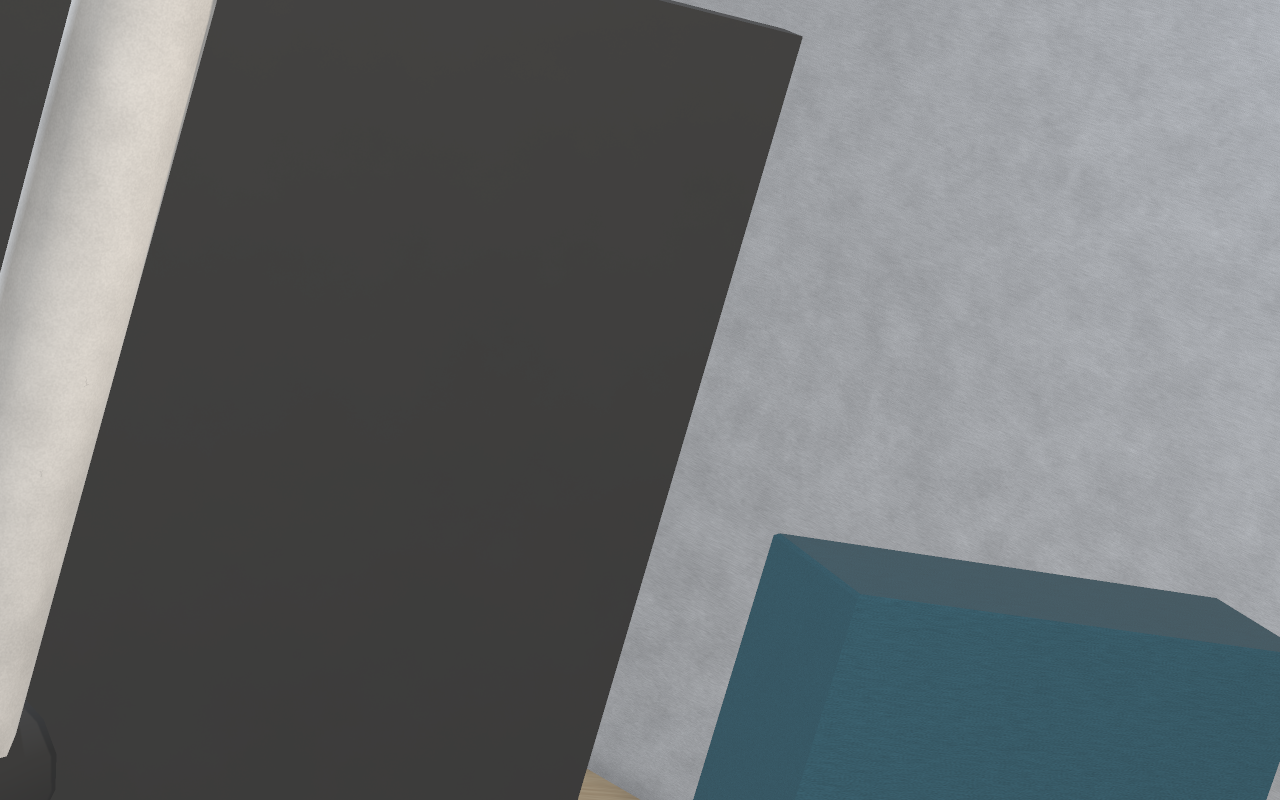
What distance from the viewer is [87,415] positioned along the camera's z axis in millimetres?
826

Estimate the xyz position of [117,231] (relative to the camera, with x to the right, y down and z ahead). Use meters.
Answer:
(-0.156, -0.050, 0.807)

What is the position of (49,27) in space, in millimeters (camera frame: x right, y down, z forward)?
(-251, -158, 1149)

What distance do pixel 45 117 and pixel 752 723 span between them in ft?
6.463

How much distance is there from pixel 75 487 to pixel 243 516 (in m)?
0.424

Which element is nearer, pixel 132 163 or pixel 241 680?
pixel 132 163

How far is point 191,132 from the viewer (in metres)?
1.190

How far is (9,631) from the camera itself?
83.5 cm

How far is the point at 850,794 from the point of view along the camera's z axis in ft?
8.697

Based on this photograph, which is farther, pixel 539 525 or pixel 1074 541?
pixel 1074 541

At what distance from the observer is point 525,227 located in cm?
127.3

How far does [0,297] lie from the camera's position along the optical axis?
2.680 ft

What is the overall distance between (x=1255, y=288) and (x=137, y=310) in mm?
2163

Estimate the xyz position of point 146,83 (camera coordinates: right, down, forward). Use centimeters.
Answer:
(-14.5, -9.3, 79.5)

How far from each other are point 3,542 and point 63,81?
0.466 ft

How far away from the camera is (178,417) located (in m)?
1.229

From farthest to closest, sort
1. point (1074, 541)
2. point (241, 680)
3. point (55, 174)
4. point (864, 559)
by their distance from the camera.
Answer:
point (1074, 541), point (864, 559), point (241, 680), point (55, 174)

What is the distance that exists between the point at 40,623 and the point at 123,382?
378 millimetres

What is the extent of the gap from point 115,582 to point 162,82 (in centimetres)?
48.7

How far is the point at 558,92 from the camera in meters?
1.259

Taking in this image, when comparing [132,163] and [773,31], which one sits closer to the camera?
[132,163]

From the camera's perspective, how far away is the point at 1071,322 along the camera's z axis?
3.301m

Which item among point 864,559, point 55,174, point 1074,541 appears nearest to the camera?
point 55,174
